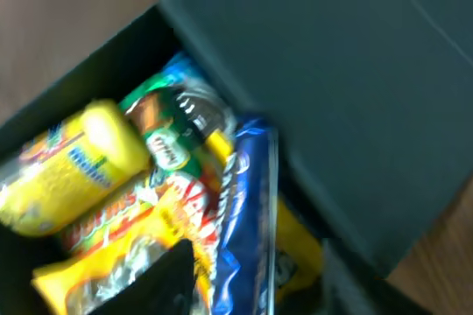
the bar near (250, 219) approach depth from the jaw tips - 0.038 metres
